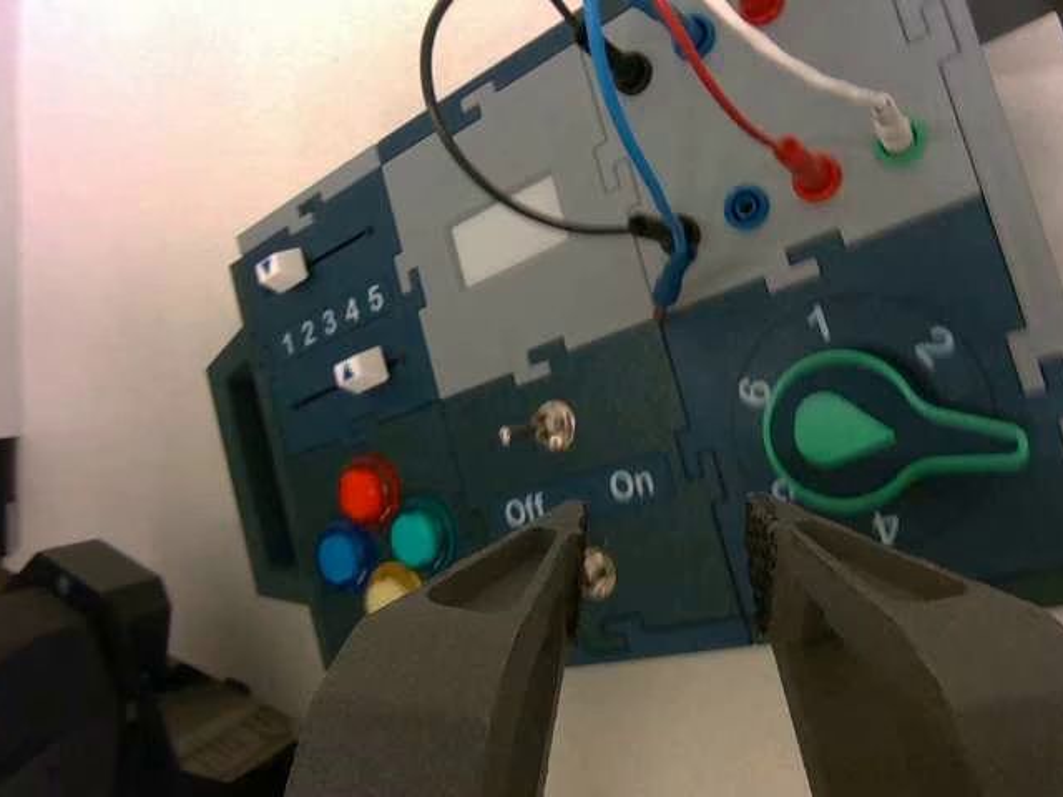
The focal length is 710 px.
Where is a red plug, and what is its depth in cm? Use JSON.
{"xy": [814, 166], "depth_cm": 19.8}
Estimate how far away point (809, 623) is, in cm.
11.2
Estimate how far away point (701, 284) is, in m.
0.224
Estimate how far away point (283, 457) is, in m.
0.325
